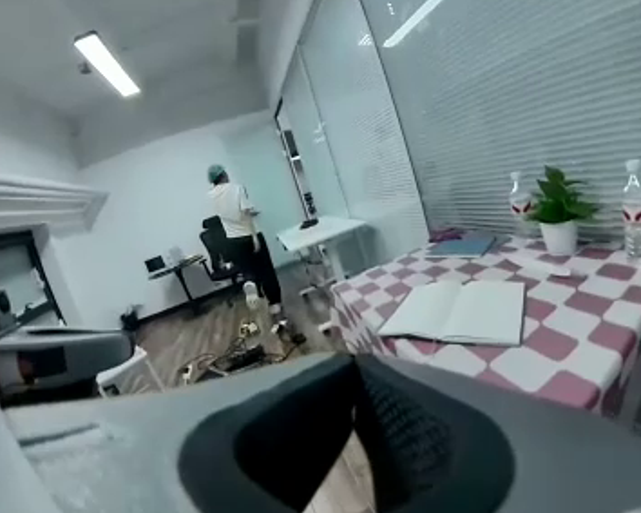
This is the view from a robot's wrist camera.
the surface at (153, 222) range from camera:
3.72 m
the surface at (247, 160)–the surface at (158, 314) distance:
2.67 m
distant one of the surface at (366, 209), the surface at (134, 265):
the surface at (134, 265)
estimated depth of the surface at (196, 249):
3.92 m
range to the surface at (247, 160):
3.89 m
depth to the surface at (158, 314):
3.92 m
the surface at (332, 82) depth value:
1.70 m
